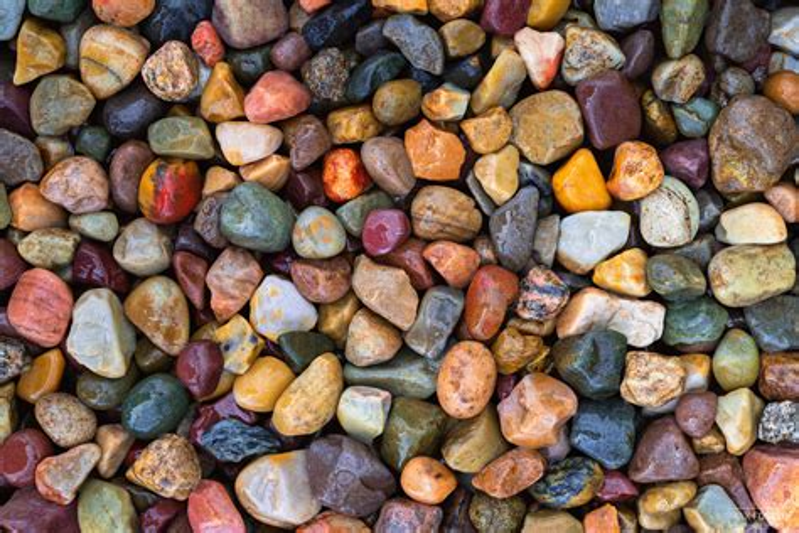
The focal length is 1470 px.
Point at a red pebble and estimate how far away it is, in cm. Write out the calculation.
Location: (41, 307)
Opposite edges: (36, 269), (44, 346)
Size in the image = √((44 − 36)² + (346 − 269)²) = 77 px
Physical size ≈ 3.6 cm
Distance = focal length × physical size / size in the image = 1470 × 3.6 / 77 = 68.7 cm
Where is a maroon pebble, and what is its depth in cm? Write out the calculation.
Location: (609, 108)
Opposite edges: (600, 73), (619, 144)
Size in the image = √((619 − 600)² + (144 − 73)²) = 73 px
Physical size ≈ 3.3 cm
Distance = focal length × physical size / size in the image = 1470 × 3.3 / 73 = 66.5 cm
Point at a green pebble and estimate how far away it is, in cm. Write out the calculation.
Location: (396, 375)
Opposite edges: (344, 373), (435, 376)
Size in the image = √((435 − 344)² + (376 − 373)²) = 91 px
Physical size ≈ 4.2 cm
Distance = focal length × physical size / size in the image = 1470 × 4.2 / 91 = 67.8 cm
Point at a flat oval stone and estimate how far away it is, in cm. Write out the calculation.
Location: (101, 334)
Opposite edges: (91, 289), (112, 376)
Size in the image = √((112 − 91)² + (376 − 289)²) = 89 px
Physical size ≈ 4.1 cm
Distance = focal length × physical size / size in the image = 1470 × 4.1 / 89 = 67.7 cm
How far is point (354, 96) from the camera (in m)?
0.680
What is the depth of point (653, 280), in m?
0.660
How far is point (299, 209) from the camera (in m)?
0.690
